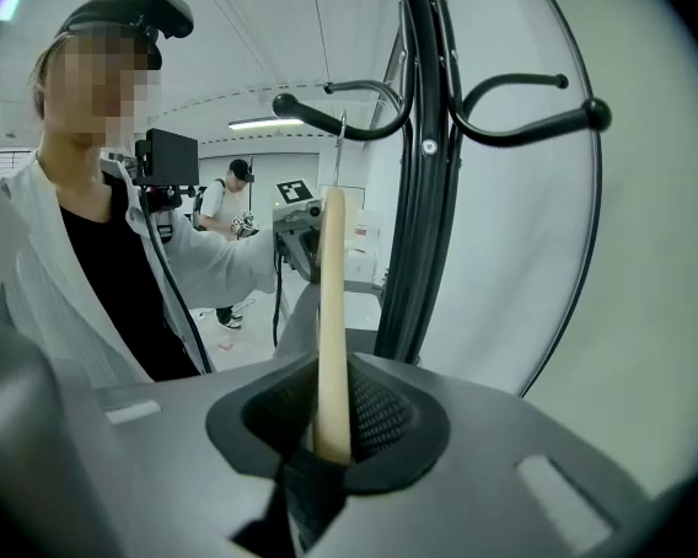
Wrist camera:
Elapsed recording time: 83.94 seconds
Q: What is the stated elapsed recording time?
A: 83.94 seconds
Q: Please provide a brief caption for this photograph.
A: Handling a garment beside a coat rack
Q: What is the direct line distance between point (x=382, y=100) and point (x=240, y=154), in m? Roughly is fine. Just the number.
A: 3.6
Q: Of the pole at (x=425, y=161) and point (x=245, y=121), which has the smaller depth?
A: pole at (x=425, y=161)
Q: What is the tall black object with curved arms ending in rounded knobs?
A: A coat rack
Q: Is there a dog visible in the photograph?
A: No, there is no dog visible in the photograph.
